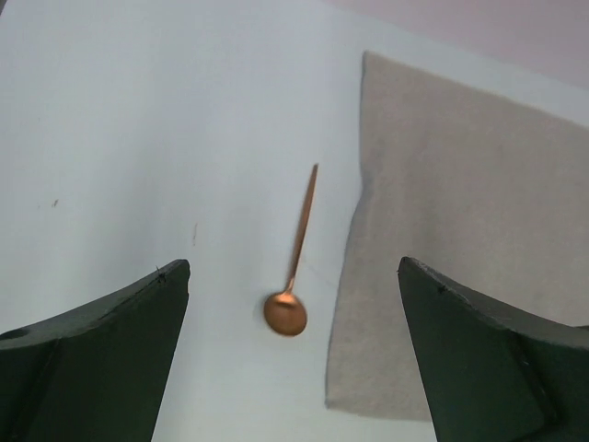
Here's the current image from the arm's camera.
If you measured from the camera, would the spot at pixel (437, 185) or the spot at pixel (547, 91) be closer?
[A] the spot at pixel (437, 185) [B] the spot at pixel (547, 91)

[A] the spot at pixel (437, 185)

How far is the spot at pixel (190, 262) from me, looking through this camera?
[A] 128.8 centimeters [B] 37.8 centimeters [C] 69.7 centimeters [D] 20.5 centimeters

[B] 37.8 centimeters

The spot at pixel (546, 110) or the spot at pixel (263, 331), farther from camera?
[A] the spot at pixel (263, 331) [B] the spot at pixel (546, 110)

[B] the spot at pixel (546, 110)

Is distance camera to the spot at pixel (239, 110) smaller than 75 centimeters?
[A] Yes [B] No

[A] Yes

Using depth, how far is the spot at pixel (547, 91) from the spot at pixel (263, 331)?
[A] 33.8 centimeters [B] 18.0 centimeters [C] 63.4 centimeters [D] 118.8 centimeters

[C] 63.4 centimeters

